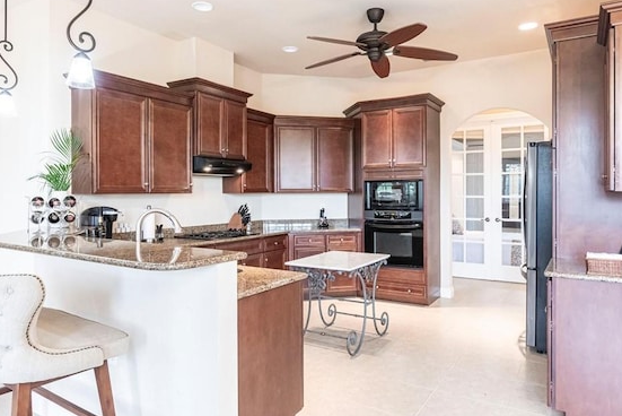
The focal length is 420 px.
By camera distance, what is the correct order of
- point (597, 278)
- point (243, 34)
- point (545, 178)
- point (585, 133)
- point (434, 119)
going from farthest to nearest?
point (434, 119), point (243, 34), point (545, 178), point (585, 133), point (597, 278)

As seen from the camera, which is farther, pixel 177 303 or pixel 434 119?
pixel 434 119

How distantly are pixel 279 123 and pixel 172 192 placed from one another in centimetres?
193

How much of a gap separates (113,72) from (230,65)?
4.58 ft

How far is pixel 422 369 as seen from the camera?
3333 millimetres

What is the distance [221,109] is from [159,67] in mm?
773

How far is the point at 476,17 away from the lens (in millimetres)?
3997

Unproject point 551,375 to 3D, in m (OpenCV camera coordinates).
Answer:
(1.46, 1.02, 2.57)

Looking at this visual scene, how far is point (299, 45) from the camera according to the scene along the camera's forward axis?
4.80m

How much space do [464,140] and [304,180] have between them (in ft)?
9.25

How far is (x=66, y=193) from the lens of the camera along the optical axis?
3638mm

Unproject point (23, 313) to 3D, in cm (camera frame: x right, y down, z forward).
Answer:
(-108, 39, 162)

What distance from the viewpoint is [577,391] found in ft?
7.87

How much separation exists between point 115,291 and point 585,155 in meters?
3.01

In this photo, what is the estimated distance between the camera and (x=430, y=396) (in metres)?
2.89

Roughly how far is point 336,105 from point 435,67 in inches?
56.7

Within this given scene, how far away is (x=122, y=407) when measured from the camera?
2207 mm

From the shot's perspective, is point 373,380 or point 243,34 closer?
point 373,380

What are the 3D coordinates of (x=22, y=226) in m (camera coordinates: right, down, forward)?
(-2.55, 0.16, 3.81)

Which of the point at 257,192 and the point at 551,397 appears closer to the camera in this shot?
the point at 551,397

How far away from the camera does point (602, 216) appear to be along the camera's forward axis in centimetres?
283

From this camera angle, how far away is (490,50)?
4.92m

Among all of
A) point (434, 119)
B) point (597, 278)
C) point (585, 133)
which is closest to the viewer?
point (597, 278)
